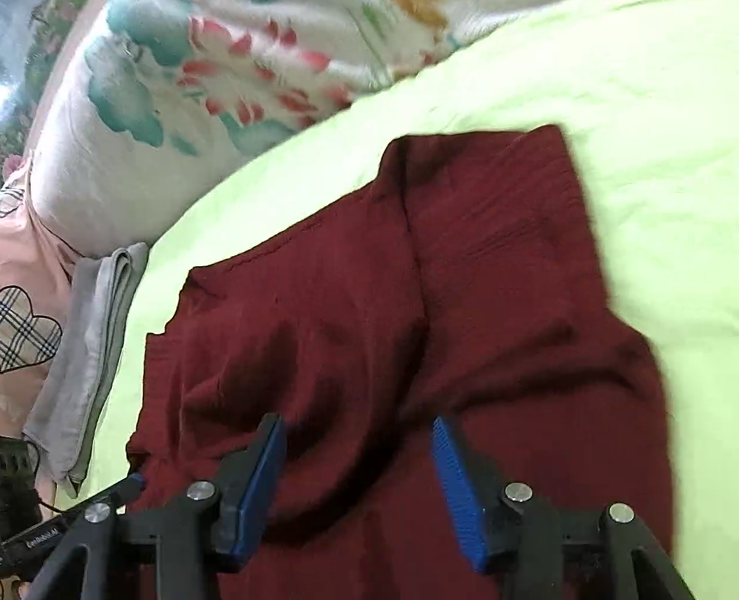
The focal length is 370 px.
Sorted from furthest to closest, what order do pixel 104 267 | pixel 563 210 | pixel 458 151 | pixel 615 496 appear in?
1. pixel 104 267
2. pixel 458 151
3. pixel 563 210
4. pixel 615 496

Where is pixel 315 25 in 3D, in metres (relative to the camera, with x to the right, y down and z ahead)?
(-0.059, -0.325, 0.334)

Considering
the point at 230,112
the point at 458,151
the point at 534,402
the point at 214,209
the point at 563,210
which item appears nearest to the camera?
the point at 534,402

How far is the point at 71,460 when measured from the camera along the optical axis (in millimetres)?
401

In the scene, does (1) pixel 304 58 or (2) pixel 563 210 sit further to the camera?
(1) pixel 304 58

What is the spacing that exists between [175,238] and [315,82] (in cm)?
34.2

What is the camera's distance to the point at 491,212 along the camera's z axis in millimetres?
210

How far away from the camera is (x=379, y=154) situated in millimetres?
326

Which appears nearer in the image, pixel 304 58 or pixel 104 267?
pixel 304 58

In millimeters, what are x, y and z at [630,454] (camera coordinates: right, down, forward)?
(96, 53, 98)

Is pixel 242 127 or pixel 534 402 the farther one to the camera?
pixel 242 127

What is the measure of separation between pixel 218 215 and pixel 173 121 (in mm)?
164

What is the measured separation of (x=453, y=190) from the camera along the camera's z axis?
24.5 cm

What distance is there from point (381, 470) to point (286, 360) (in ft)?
0.271

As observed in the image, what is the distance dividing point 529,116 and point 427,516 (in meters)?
0.269

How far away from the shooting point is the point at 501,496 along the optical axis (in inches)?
2.79

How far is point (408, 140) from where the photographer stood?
0.274 metres

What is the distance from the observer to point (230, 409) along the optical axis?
8.13 inches

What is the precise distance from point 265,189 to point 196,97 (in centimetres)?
17.5

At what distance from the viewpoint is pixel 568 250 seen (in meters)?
0.164

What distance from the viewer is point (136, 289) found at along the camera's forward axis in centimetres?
57.7

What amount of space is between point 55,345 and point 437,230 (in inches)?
33.10

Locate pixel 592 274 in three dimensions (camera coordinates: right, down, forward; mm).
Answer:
(105, -14, 149)
